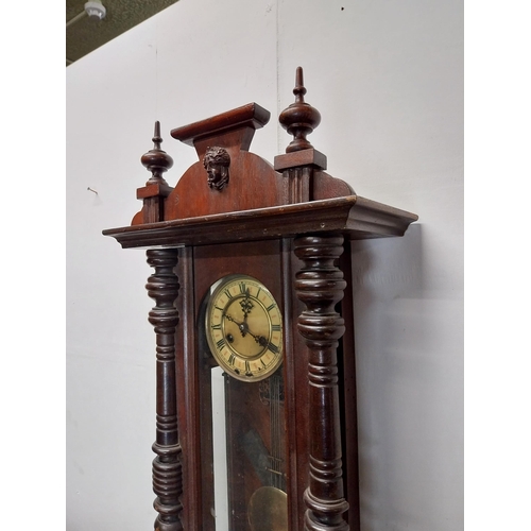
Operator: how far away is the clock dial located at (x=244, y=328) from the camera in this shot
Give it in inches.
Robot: 37.1 inches from the camera.
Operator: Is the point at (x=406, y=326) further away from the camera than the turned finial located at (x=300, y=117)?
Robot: yes
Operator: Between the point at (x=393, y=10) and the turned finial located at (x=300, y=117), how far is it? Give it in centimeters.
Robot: Somewhere around 31.8 centimeters.
